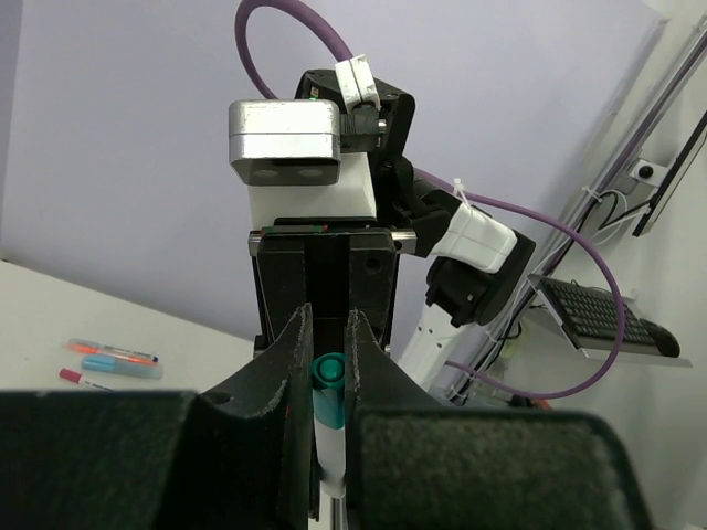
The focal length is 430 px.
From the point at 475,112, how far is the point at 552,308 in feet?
1.263

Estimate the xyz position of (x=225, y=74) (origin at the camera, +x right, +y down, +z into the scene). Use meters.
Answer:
(-0.213, -0.327, 0.726)

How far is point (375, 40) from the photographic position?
0.731 metres

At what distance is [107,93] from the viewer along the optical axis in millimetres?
729

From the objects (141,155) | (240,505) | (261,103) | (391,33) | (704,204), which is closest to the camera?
(240,505)

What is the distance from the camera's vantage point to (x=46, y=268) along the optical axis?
2.821ft

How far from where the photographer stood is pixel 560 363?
112.9 cm

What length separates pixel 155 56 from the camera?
709 millimetres

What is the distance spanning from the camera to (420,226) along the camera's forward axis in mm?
310

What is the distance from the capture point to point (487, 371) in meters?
1.010

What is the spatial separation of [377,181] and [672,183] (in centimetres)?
59.6

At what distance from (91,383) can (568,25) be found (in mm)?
982

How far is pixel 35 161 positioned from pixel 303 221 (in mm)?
806

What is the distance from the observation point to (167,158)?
0.780 metres

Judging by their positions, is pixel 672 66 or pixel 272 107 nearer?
pixel 272 107

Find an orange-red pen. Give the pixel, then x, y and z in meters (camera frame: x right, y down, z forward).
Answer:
(112, 352), at (-0.399, 0.142, 0.714)

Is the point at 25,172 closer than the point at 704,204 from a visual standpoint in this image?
Yes

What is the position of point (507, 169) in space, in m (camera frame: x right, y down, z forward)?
(0.305, -0.193, 0.845)
